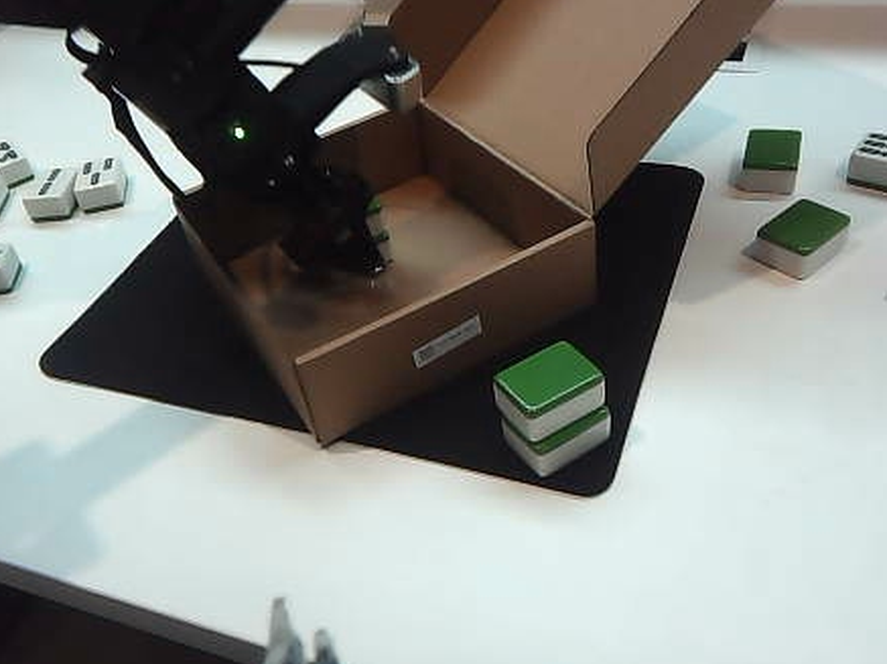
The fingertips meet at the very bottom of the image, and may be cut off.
[INFO] the green tile seen at <544, 380> left/right from fingers: 0.08 m right
[INFO] the green tile seen at <544, 380> forward separation from fingertips along the gripper's axis: 0.29 m
